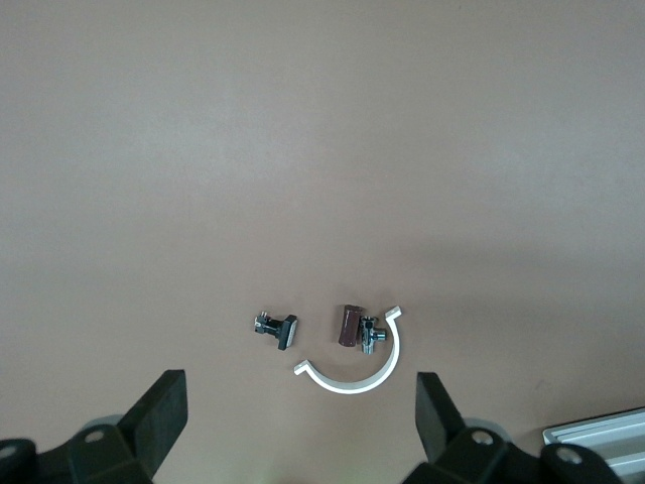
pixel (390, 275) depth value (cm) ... 62.4
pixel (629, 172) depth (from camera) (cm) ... 58.8
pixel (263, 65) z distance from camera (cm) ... 58.5
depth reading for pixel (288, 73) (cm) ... 58.6
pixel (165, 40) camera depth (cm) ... 58.6
